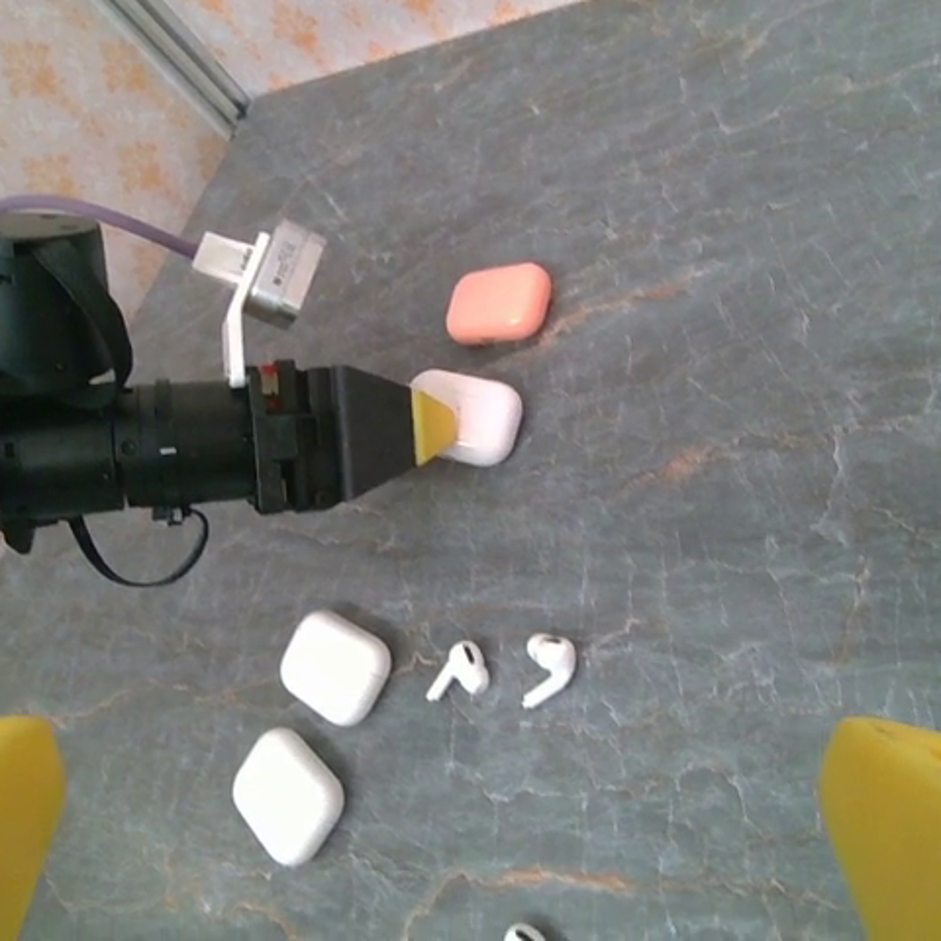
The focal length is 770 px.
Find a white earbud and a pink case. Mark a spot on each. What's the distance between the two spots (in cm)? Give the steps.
White earbud: pixel (549, 651), depth ≈ 31.7 cm
Pink case: pixel (496, 302), depth ≈ 41.5 cm
Gap in the image plane ≈ 16.6 cm
Depth gap = 41.5 - 31.7 = 9.8 cm
Total distance = √(gap in the image plane² + depth gap²) = √(16.6² + 9.8²) = 19.3 cm
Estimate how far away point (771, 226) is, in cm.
36.5
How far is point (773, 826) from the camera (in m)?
0.257
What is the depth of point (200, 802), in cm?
39.9
